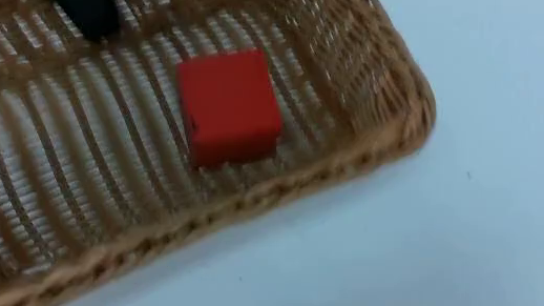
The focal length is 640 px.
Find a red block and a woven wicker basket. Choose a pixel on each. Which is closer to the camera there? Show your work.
Red block: at (232, 111), depth ≈ 45.3 cm
Woven wicker basket: at (39, 178), depth ≈ 50.2 cm
Comparison: 45.3 < 50.2
Closer to the camera: red block
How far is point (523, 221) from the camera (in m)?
0.518
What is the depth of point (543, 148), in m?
0.548
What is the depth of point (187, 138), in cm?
49.9
